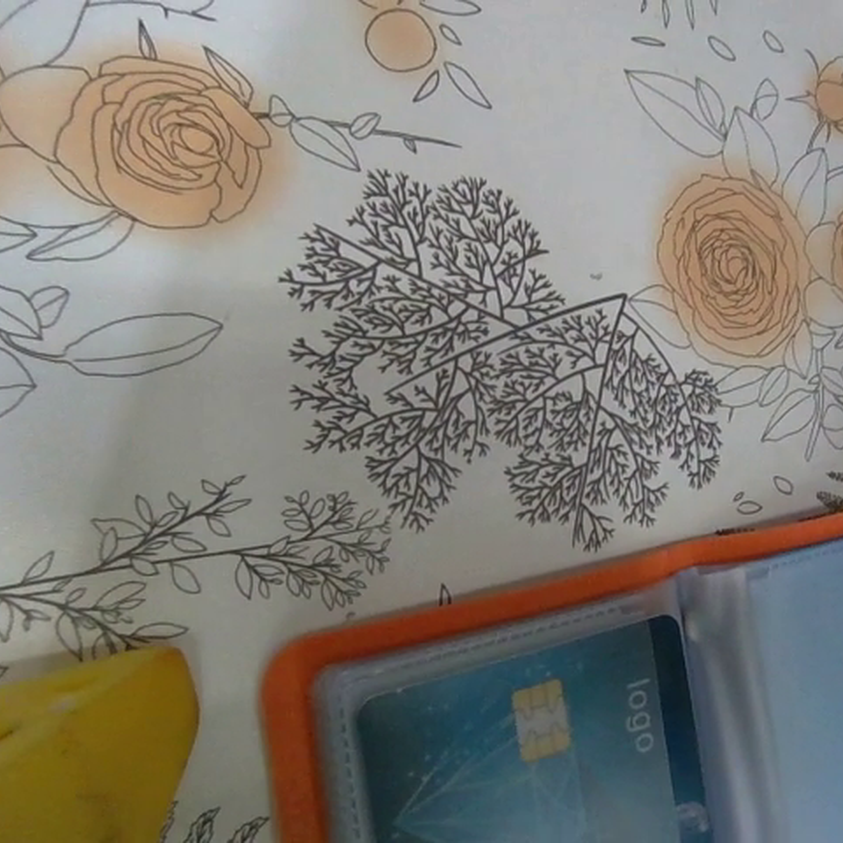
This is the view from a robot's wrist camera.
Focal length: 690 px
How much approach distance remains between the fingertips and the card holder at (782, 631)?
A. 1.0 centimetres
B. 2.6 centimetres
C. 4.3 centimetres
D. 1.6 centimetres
B
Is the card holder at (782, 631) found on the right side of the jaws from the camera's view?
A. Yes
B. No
A
